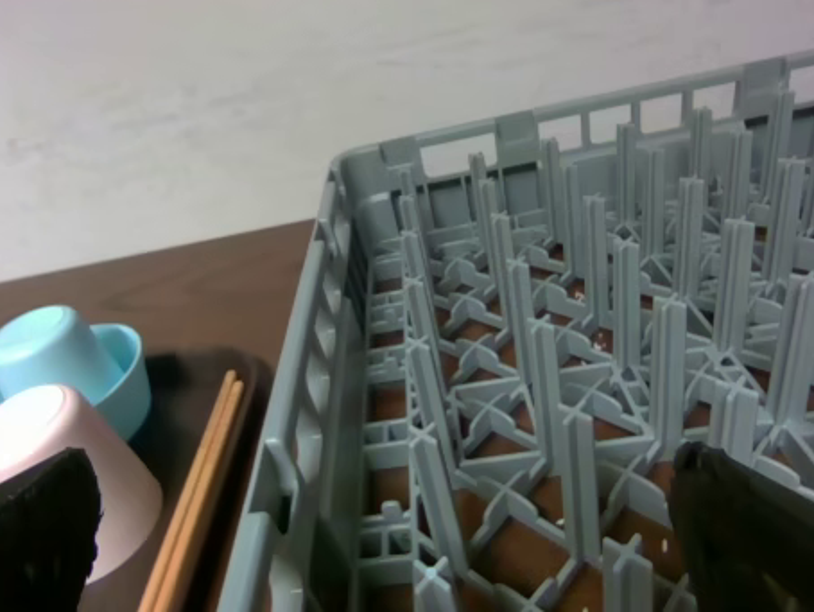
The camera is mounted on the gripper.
fingertips to the large grey plastic dishwasher rack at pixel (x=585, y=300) (centimetres):
31.7
